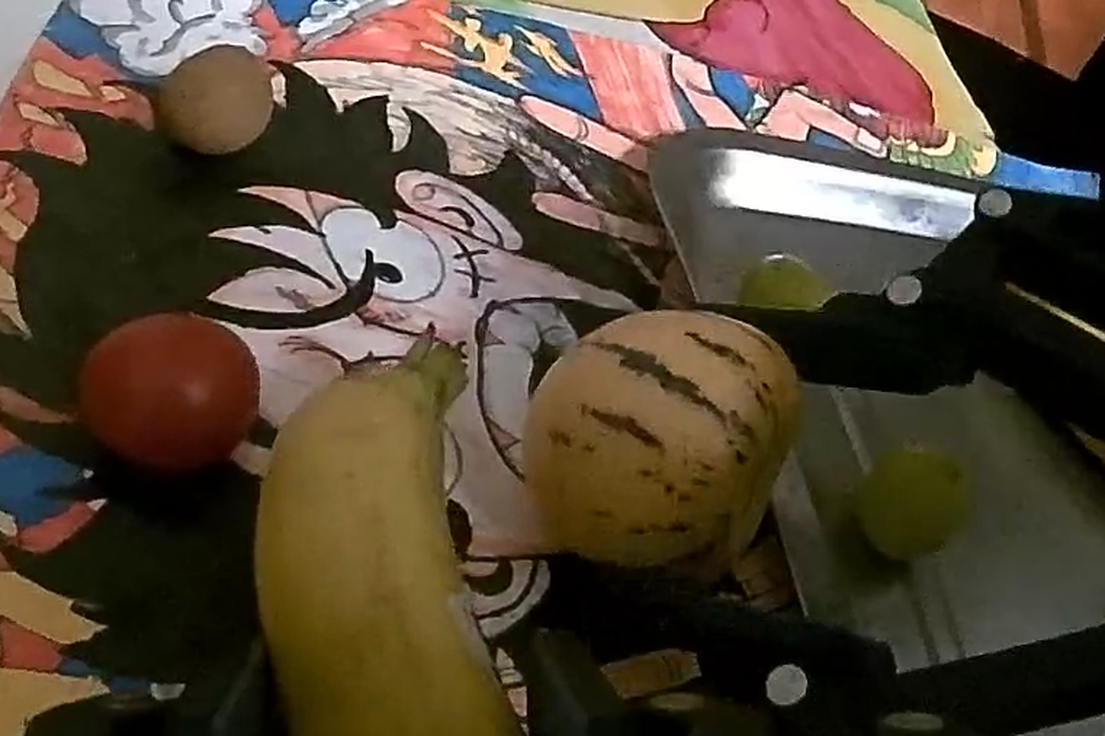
> If a caption for this image read 'the yellow banana is on the left, the small brown fruit at 218,99 is on the right', would the caption contain an error?
(A) yes
(B) no
A
> If the yellow banana were moved halfway toward the small brown fruit at 218,99, would it then be right of the small brown fruit at 218,99 in the camera's view?
(A) no
(B) yes
B
> First claim: the yellow banana is nearer the camera than the small brown fruit at 218,99. Second claim: the small brown fruit at 218,99 is nearer the camera than the yellow banana. Which is false, the first claim or the second claim?
(A) the first claim
(B) the second claim
B
> Suppose a robot drags the metal tray at 810,198 a little to the left. Relative to the image, is that away from the centre or toward the centre?
(A) away from the centre
(B) toward the centre
B
